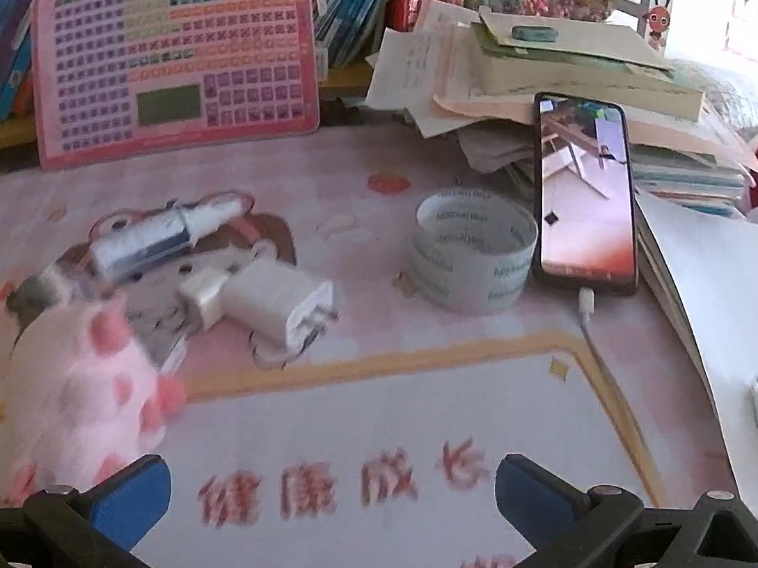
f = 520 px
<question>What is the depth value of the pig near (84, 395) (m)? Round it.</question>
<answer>0.20 meters.</answer>
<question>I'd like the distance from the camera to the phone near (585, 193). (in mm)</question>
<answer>323 millimeters.</answer>
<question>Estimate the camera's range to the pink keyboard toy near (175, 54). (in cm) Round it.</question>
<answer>47 centimeters.</answer>
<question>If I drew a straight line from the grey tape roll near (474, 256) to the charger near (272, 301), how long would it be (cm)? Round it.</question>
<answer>12 centimeters.</answer>
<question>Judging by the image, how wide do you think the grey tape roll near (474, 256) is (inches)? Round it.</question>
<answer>3 inches.</answer>
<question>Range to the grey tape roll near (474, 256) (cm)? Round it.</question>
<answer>29 centimeters.</answer>
